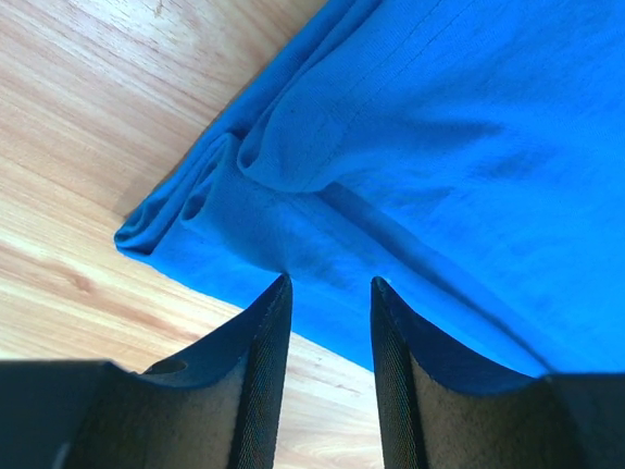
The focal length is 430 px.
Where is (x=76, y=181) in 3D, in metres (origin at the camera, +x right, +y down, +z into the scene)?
(-0.075, -0.017, 0.138)

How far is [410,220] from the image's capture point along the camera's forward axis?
5.87 inches

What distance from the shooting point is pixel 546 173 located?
0.136 meters

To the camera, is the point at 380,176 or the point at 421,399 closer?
the point at 421,399

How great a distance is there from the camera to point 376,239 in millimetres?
156

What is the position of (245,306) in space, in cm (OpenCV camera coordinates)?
(-2.7, 2.9, 17.4)

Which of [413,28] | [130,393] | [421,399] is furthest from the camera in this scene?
[413,28]

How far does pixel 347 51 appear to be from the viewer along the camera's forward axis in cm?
10.5

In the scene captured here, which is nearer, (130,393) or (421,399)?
(130,393)

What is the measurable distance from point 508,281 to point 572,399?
15.9cm

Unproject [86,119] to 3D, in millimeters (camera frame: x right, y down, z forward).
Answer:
(-64, -33, 123)

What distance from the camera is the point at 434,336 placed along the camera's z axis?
0.307 feet

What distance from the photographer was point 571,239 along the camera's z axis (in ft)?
0.529

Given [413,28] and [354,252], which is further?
[354,252]

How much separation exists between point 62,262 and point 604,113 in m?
0.192

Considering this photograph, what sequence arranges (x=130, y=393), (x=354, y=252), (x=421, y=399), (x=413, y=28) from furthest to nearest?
(x=354, y=252), (x=413, y=28), (x=421, y=399), (x=130, y=393)

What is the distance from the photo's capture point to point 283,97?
4.35 inches

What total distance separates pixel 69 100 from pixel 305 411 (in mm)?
221

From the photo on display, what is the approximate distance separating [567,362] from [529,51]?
0.194m

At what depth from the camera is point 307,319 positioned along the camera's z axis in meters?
0.186

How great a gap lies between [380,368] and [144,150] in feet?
0.310

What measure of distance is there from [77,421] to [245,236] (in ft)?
0.350

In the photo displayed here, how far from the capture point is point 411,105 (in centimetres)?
11.7
